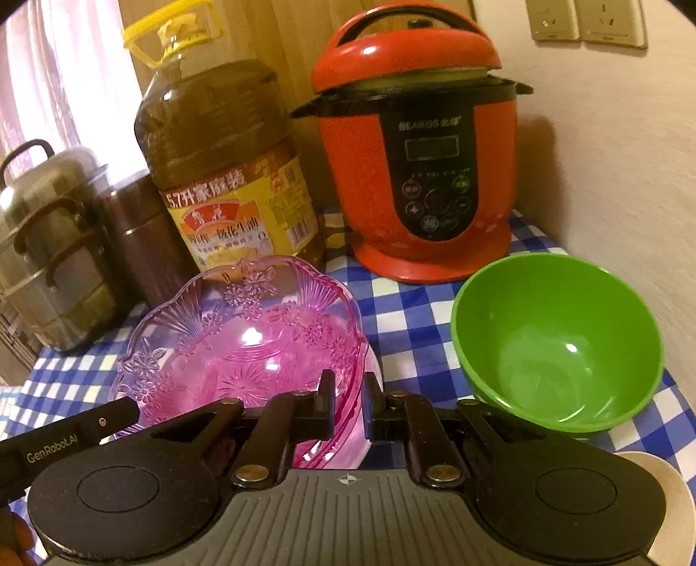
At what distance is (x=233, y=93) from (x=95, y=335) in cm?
41.0

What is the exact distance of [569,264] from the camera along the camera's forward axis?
20.7cm

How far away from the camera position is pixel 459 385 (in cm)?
24.1

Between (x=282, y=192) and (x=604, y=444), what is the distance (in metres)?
0.367

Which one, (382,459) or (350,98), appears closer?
(382,459)

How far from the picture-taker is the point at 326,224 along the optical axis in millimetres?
479

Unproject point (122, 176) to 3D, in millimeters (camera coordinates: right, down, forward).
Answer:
(-339, -187, 379)

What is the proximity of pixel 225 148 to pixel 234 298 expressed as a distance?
0.150m

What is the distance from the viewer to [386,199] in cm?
28.1

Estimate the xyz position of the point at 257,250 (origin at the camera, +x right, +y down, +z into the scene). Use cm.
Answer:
(-9.4, -5.3, 33.1)

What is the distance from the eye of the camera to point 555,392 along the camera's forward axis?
200 mm

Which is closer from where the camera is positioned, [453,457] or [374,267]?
[453,457]

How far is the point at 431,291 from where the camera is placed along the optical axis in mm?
331

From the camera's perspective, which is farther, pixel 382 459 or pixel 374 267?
pixel 374 267

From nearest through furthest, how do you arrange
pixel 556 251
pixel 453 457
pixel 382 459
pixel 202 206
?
pixel 453 457, pixel 382 459, pixel 202 206, pixel 556 251

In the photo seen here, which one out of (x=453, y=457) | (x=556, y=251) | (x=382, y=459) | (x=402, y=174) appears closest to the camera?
(x=453, y=457)

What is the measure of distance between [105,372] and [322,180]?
1.395 feet

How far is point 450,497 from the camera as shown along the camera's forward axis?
0.049 m

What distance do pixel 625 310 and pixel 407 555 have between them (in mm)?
232

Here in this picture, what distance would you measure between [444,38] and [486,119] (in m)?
0.080

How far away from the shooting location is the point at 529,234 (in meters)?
0.367

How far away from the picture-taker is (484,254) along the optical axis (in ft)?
1.075

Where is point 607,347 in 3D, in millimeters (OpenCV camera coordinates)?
(195, 35, 183)
